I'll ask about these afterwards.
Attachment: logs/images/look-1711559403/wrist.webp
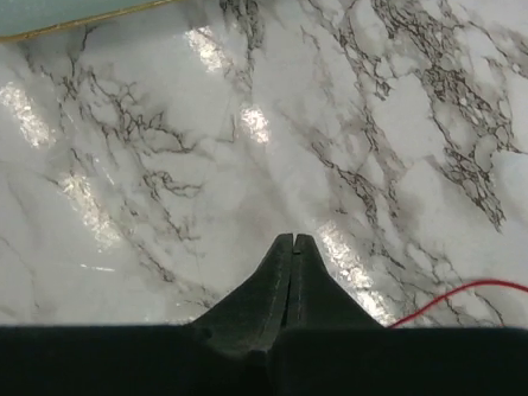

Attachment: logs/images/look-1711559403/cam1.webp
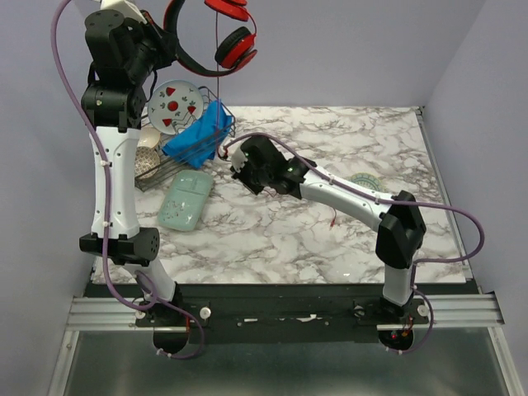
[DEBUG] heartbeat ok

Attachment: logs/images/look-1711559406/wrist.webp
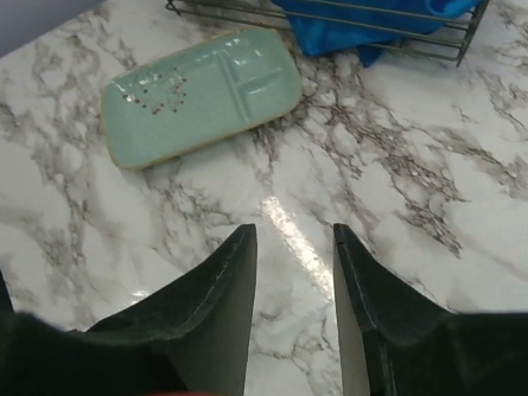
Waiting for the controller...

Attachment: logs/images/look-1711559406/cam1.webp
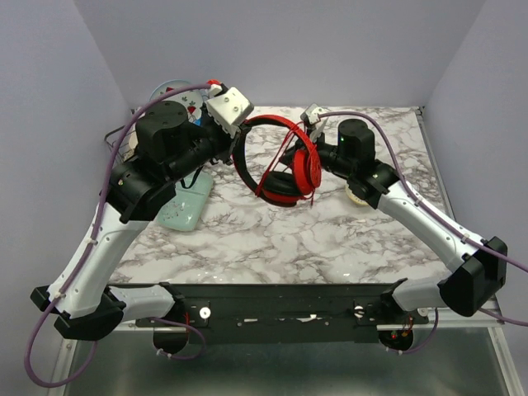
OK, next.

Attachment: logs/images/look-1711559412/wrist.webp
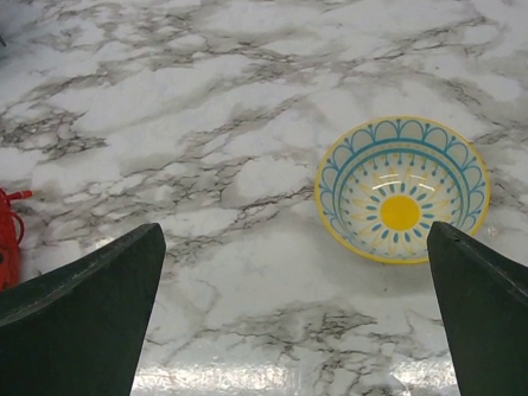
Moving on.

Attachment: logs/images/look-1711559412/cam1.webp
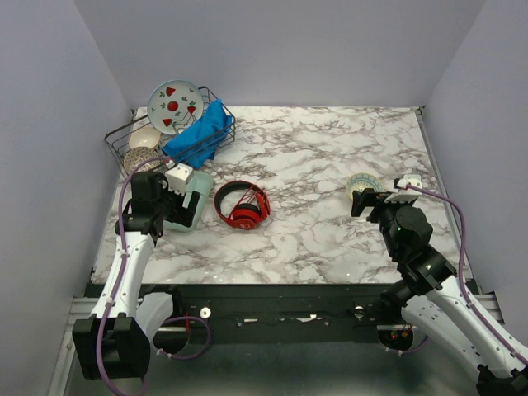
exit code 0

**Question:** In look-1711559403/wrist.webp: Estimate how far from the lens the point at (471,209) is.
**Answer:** About 31.0 centimetres

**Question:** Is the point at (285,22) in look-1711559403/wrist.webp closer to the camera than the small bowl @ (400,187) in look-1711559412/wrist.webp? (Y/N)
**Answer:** Y

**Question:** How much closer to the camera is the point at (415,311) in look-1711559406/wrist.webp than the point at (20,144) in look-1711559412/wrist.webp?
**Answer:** 42.6 centimetres

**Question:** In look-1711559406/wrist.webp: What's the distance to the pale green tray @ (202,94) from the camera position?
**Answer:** About 53.5 centimetres

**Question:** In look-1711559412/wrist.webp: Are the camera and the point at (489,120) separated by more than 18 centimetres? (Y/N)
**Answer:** Y

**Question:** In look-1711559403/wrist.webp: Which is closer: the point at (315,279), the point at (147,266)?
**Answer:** The point at (315,279)

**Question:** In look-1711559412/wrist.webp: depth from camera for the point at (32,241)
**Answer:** About 44.1 centimetres

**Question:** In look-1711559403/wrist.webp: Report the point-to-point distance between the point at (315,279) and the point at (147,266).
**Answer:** About 22.0 centimetres

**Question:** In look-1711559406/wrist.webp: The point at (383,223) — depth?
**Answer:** About 44.0 centimetres

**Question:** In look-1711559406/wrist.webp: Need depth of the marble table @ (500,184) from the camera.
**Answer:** About 43.0 centimetres

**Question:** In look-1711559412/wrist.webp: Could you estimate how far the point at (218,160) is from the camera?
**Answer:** About 43.9 centimetres

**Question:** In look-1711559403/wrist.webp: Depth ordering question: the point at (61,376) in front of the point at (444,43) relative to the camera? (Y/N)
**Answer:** Y

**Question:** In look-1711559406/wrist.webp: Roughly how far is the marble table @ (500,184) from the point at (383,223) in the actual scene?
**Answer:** About 12.0 centimetres

